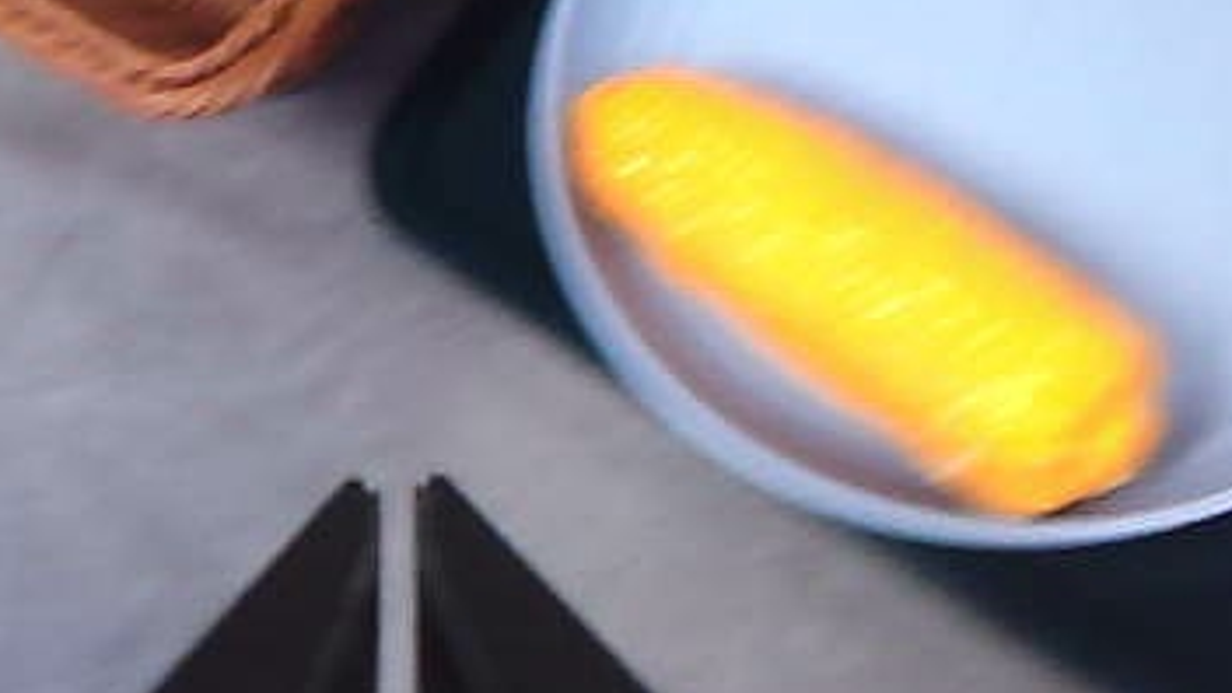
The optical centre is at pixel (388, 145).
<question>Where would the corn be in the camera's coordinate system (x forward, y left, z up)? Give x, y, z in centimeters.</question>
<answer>29.9, -9.0, -2.7</answer>
